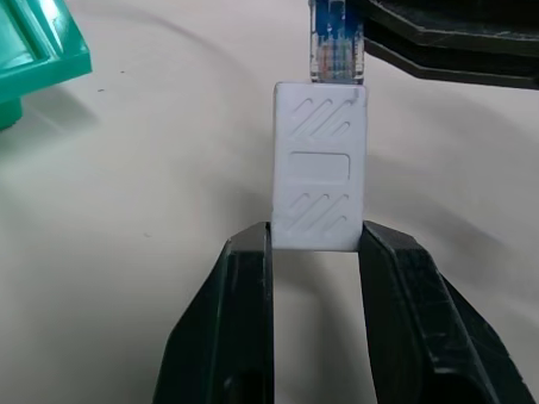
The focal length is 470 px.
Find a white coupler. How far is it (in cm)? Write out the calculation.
Position in the image: (318, 167)
Opposite edges: (317, 249), (321, 84)
Apparent size = √((321 − 317)² + (249 − 84)²) = 165 px
True size ≈ 3.4 cm
Depth = focal length × true size / apparent size = 470 × 3.4 / 165 = 9.7 cm
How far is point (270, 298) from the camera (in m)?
0.071
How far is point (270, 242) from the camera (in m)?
0.094
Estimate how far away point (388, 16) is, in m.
0.078
